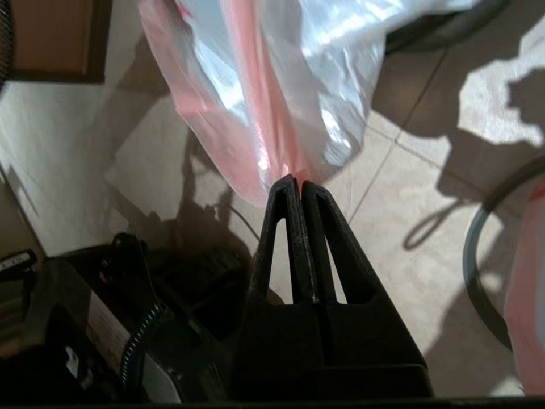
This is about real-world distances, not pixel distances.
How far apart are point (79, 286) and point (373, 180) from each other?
416mm

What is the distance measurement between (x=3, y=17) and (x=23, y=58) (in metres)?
0.079

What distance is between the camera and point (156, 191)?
0.742 meters

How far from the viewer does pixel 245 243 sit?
63.9cm

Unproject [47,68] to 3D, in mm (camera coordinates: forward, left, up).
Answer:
(689, 424, 256)

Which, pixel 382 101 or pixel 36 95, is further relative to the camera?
pixel 36 95

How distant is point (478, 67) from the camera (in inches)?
15.72

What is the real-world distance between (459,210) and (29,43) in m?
0.738

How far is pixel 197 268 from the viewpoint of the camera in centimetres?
55.8

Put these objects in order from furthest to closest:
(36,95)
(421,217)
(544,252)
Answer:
1. (36,95)
2. (421,217)
3. (544,252)

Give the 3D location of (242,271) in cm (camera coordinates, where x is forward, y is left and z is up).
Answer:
(62.1, 5.2, -11.3)

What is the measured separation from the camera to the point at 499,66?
0.388m

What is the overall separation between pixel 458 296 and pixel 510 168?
0.542 feet

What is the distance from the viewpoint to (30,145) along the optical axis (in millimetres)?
1060

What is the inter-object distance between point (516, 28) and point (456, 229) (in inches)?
8.75

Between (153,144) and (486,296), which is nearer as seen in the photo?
(486,296)

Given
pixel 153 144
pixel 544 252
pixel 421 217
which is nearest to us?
pixel 544 252

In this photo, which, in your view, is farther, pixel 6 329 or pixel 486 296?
pixel 6 329

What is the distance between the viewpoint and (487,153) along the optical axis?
1.342ft

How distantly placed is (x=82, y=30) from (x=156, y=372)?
633 mm

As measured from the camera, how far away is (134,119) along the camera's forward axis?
73.7 cm

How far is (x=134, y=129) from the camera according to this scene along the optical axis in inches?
29.33

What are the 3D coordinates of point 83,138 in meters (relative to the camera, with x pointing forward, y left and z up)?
(0.865, 0.446, 0.156)
